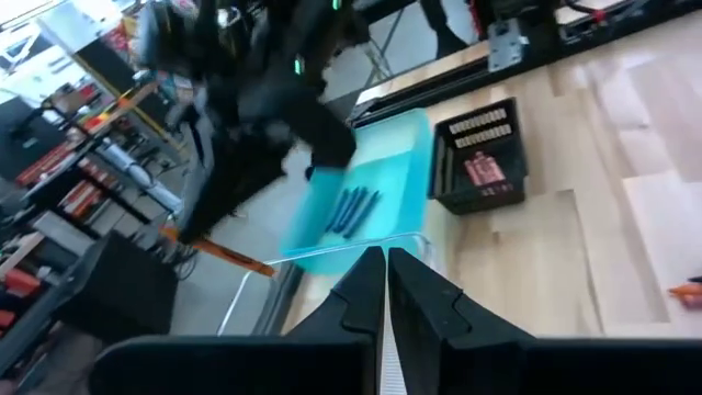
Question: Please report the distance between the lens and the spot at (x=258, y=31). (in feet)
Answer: 0.8ft

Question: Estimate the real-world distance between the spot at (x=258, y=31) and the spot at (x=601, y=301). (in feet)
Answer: 1.1ft

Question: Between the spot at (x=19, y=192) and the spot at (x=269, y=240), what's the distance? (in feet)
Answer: 6.2ft

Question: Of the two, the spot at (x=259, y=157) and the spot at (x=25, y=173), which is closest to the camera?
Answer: the spot at (x=259, y=157)

